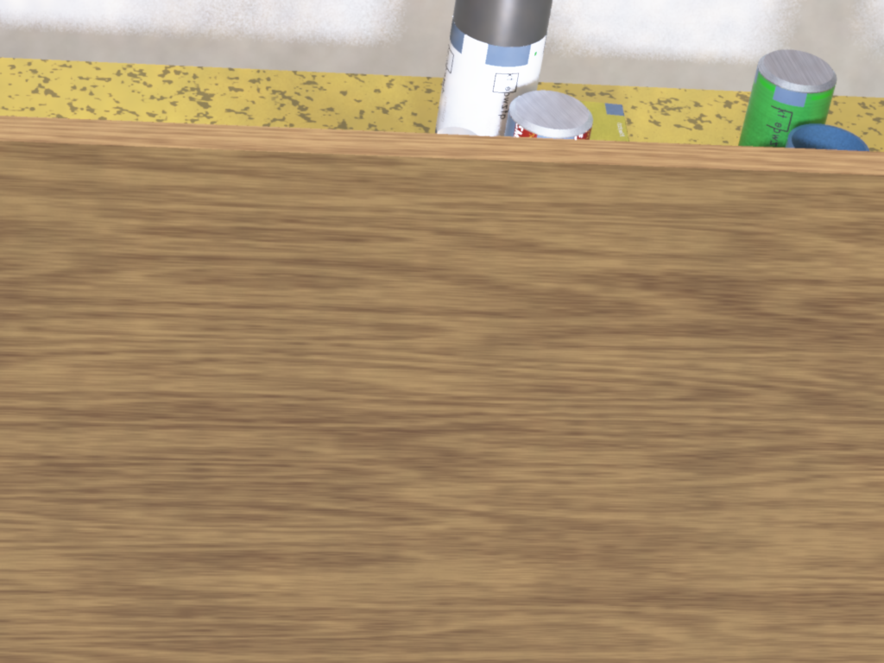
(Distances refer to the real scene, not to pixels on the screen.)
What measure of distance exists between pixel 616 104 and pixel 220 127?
1.045 meters

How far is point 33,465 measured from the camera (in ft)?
3.645

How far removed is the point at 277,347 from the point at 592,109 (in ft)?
3.238

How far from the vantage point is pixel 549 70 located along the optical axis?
2339mm

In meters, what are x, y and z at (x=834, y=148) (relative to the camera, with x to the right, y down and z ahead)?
(0.321, -0.149, 1.956)

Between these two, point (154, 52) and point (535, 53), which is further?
point (154, 52)

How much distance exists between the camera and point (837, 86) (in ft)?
7.864

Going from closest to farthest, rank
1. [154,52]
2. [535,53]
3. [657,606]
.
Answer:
[657,606] < [535,53] < [154,52]

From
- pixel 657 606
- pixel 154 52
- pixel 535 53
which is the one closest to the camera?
pixel 657 606

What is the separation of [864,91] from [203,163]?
58.55 inches

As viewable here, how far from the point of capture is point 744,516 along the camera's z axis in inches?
46.95

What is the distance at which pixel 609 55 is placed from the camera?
2338mm

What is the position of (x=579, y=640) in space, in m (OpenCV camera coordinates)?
(0.071, 0.159, 1.230)

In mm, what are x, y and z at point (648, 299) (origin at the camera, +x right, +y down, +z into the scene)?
(95, -15, 1101)

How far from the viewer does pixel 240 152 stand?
1023 millimetres

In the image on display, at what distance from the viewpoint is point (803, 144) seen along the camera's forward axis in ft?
6.407

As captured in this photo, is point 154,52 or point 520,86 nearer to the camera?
point 520,86

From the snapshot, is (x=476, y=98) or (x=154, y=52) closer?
(x=476, y=98)

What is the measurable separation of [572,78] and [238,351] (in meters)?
1.306

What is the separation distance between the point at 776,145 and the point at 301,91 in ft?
1.351

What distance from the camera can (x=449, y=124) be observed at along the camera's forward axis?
6.328 feet

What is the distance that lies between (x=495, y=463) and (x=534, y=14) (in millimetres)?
779

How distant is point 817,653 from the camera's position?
125.9 cm
